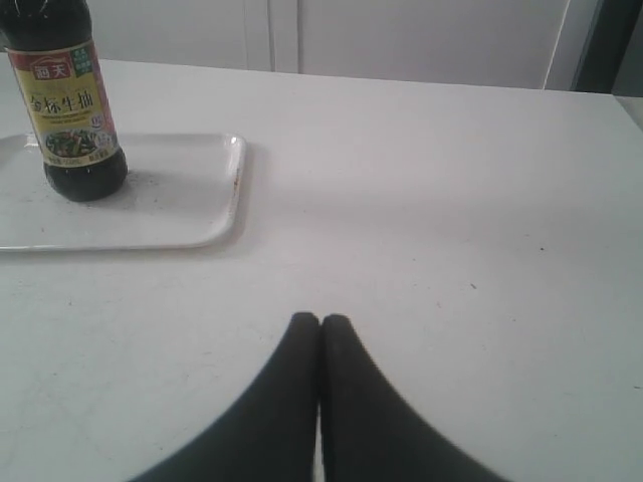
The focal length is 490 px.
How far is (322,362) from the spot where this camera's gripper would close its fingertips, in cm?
2.7

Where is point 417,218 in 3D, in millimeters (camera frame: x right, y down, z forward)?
(84, -2, 430)

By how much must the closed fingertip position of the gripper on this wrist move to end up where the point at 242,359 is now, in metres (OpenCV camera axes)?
(-0.048, 0.055, 0.188)

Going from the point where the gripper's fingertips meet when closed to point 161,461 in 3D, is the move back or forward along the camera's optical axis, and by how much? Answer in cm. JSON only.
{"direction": "forward", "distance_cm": 13.7}

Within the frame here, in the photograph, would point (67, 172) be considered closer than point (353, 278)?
No

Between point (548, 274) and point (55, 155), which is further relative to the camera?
point (55, 155)

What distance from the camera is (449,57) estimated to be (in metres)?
1.090

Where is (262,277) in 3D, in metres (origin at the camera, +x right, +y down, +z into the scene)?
(-0.043, 0.043, 0.368)

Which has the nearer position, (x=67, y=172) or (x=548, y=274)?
(x=548, y=274)

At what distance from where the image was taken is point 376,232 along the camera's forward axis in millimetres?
414

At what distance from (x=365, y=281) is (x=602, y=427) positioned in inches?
6.56

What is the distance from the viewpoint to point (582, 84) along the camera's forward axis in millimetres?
1072

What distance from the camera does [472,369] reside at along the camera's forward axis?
30.5 centimetres

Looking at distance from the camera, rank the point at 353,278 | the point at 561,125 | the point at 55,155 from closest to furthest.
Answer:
the point at 353,278
the point at 55,155
the point at 561,125

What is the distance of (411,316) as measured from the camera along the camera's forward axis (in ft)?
1.111

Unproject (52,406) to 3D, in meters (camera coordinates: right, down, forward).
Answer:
(-0.151, 0.105, 0.282)

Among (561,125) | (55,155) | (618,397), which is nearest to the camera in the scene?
(618,397)

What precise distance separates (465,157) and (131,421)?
0.396 meters

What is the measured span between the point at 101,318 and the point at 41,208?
6.22 inches

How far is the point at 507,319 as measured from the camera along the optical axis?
1.109ft

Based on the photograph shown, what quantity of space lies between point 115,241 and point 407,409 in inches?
14.48

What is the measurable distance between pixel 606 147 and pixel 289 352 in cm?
55.8

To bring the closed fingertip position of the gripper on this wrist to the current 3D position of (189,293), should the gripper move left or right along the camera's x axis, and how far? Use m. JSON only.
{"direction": "left", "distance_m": 0.093}

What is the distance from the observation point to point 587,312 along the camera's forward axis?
34.5 cm

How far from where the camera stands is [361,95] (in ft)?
2.141

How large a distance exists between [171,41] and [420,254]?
1019 millimetres

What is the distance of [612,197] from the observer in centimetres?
46.1
